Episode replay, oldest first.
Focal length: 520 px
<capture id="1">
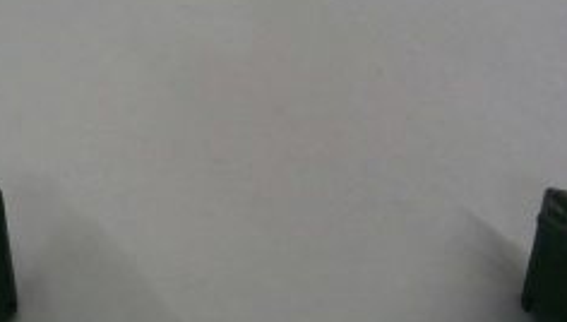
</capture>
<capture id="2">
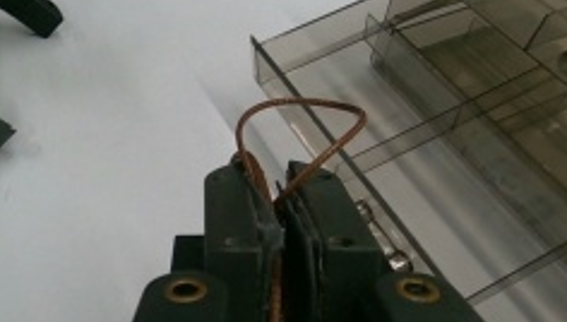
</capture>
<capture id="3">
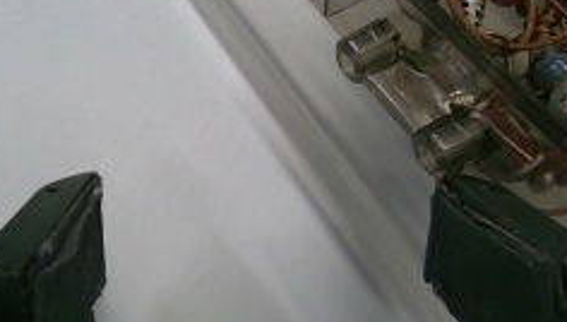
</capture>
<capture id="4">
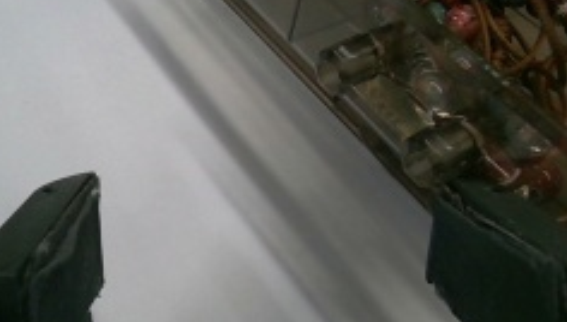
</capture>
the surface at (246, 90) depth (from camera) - 17.4 cm
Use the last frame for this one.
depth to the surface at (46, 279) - 6.7 cm
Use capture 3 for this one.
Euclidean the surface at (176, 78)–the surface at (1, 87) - 5.2 cm
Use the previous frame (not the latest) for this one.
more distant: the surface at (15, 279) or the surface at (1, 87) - The surface at (1, 87)
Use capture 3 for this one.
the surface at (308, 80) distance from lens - 15.6 cm
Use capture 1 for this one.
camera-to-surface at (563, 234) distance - 8.0 cm
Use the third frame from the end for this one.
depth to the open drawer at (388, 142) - 29.2 cm
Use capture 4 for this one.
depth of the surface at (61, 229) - 7.5 cm
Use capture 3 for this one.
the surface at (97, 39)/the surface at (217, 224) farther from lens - The surface at (97, 39)
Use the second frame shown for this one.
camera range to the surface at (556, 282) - 25.2 cm
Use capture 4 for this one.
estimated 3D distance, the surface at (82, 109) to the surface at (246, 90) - 5.3 cm
